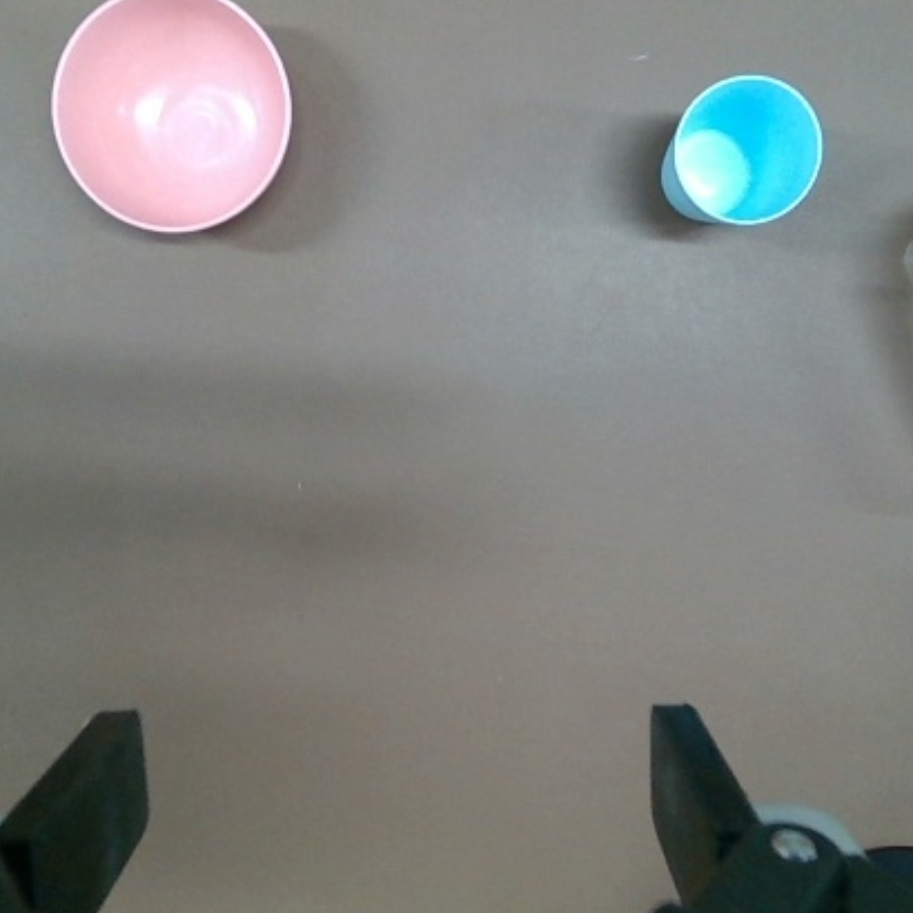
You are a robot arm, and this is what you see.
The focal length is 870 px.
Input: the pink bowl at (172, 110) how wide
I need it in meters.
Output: 0.128 m
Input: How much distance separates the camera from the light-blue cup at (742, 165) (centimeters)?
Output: 51.5 cm
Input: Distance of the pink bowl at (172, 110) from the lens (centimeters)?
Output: 51.4 cm
